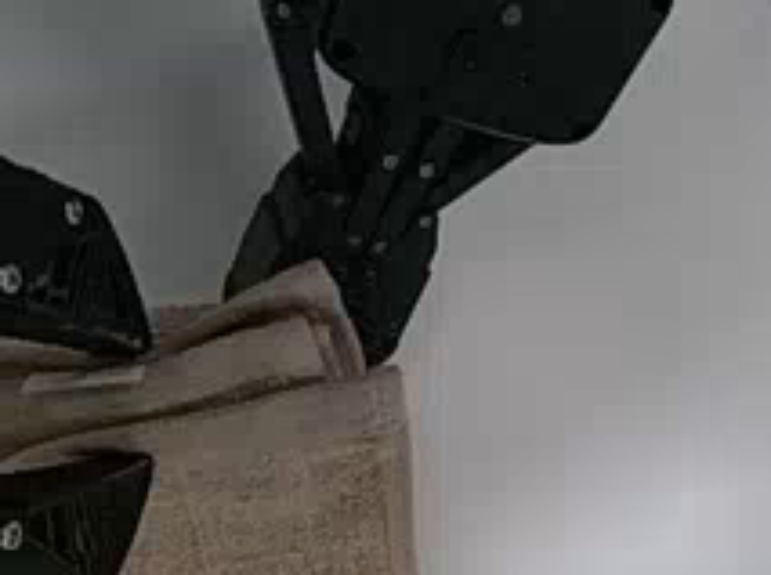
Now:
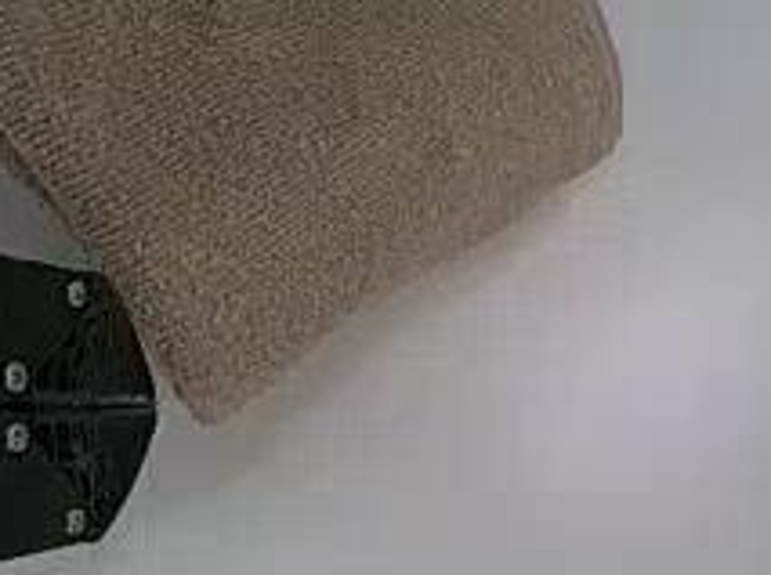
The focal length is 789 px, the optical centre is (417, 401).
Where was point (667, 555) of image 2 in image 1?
out of view
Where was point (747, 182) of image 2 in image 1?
out of view
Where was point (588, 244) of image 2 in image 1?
out of view
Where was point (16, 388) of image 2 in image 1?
on the gripper
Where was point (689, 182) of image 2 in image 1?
out of view
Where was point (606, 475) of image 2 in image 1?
out of view
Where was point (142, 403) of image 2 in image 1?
on the gripper
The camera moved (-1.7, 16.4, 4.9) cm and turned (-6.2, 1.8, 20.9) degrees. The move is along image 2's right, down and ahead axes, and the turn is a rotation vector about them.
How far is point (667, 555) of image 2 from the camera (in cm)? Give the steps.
Match in image 1: out of view, so can't triangulate
Estimated depth ≈ 34.7 cm
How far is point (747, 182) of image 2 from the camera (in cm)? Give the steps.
Match in image 1: out of view, so can't triangulate
Estimated depth ≈ 35.0 cm
